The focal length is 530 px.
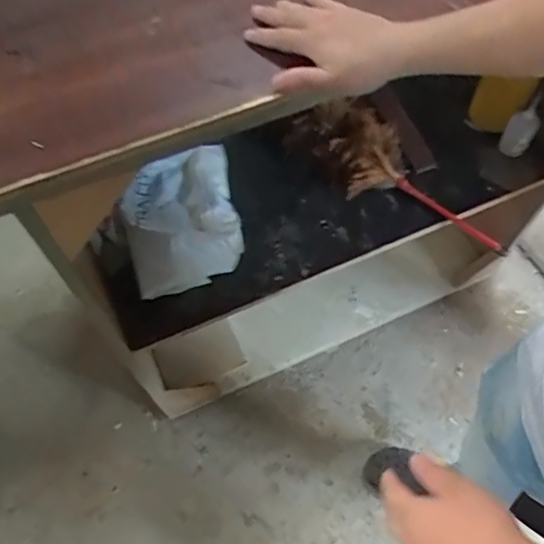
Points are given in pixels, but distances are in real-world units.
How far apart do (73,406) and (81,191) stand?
98.5 cm

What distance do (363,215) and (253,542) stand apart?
2.379ft

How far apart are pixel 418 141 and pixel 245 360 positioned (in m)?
0.614

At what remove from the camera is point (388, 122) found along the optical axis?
1020 millimetres

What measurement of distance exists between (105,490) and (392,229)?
2.731 feet

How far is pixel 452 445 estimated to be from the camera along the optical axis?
3.924 feet

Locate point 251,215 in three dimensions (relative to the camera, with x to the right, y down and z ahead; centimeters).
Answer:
(-3.7, -10.1, 94.8)

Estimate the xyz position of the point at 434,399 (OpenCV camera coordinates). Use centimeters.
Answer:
(39.0, 30.6, 126.7)

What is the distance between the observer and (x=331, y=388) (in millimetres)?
1264

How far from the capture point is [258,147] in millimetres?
988

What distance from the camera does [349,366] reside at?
129.0 cm

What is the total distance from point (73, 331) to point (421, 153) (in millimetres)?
950

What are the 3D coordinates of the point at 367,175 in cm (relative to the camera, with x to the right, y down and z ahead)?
(17.4, -17.6, 95.9)

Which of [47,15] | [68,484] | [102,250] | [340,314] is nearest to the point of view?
[47,15]

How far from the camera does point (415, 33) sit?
48.6 cm

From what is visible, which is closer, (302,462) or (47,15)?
(47,15)

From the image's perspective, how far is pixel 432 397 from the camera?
1.269 m

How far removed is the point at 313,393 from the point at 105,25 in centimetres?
89.4

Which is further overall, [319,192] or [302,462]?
[302,462]

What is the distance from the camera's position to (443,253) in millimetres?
1378

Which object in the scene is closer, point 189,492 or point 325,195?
point 325,195

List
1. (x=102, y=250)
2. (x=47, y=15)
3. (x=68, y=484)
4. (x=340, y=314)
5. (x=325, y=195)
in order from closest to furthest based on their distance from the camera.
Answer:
(x=47, y=15) < (x=102, y=250) < (x=325, y=195) < (x=68, y=484) < (x=340, y=314)

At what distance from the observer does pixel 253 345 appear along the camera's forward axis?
1.232m
